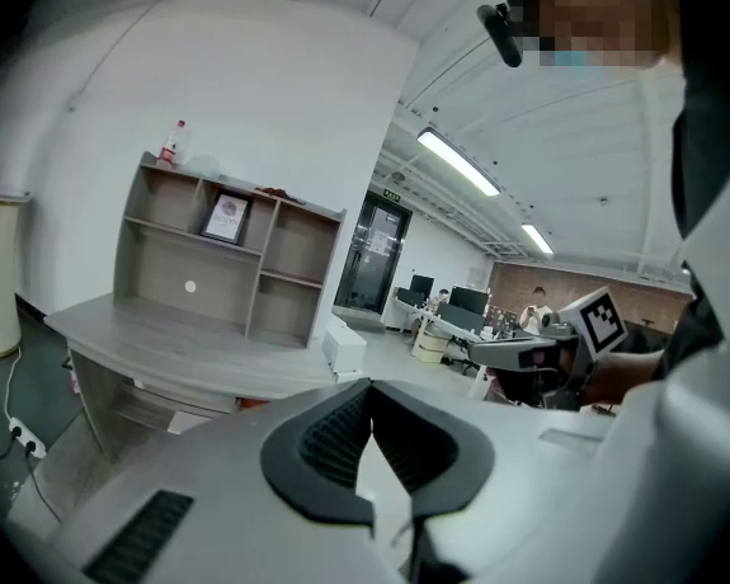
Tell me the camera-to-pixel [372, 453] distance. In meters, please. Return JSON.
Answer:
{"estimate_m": 0.95}
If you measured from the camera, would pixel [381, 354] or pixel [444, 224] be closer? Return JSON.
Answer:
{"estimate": "pixel [381, 354]"}
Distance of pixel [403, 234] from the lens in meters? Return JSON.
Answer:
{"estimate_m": 3.79}
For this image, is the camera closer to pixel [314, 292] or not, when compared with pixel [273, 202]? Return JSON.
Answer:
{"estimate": false}
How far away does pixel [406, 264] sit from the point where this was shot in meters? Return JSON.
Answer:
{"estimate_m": 3.92}
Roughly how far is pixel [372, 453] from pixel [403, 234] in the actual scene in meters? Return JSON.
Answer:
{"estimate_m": 3.64}
